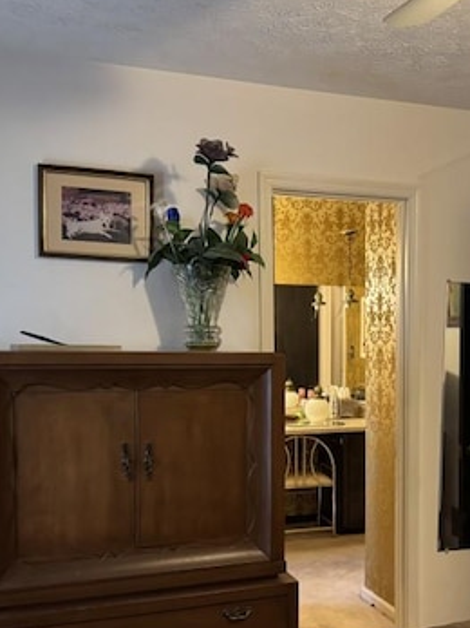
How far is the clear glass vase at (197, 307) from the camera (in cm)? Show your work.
Endpoints: (190, 264), (204, 350)
Actual span: about 31.6 cm
Apparent span = sqrt((204 - 190)^2 + (350 - 264)^2) = 87 px
Focal length: about 770 px
Distance = focal length * actual span / apparent span = 770 * 31.6 / 87 = 279.7 cm
